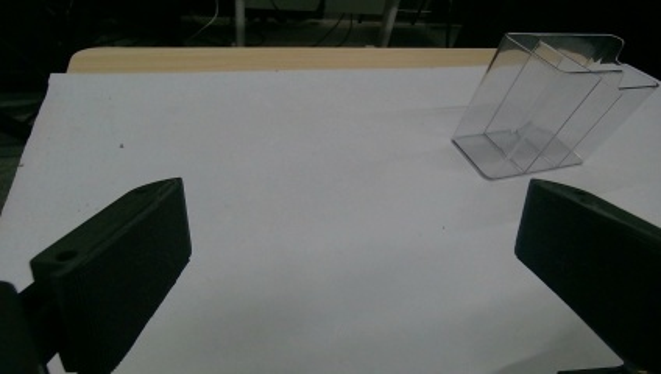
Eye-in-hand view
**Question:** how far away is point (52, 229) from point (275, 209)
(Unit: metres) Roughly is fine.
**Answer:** 0.13 metres

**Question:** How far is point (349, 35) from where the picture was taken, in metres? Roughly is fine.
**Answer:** 2.01 metres

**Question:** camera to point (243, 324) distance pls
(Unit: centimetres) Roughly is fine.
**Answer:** 17 centimetres

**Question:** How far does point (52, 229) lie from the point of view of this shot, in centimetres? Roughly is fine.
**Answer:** 19 centimetres

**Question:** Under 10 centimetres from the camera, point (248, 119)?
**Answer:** no

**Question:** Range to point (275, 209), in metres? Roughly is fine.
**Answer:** 0.23 metres

